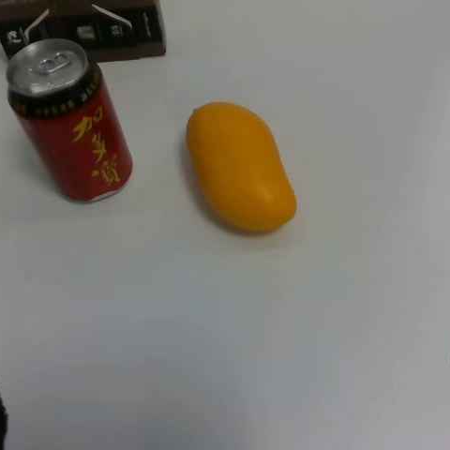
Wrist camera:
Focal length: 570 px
**What's the actual width across the mango? I need it in inches.**
Close to 2.5 inches.

**Let me know the length of the mango. I need it in inches.**
Estimated 4.3 inches.

**What's the length of the vector from the mango at pixel (241, 166) to the red can at pixel (70, 118)? I need it in inches.**
Estimated: 4.7 inches.

**How long is the red can at its longest point? I need it in inches.**
Somewhere around 4.7 inches.

**Ignore everything else; how wide is the red can? I need it in inches.**
I'd say 2.4 inches.

**Tell me the distance from the viewpoint to the mango. I need it in inches.**
Close to 15.7 inches.

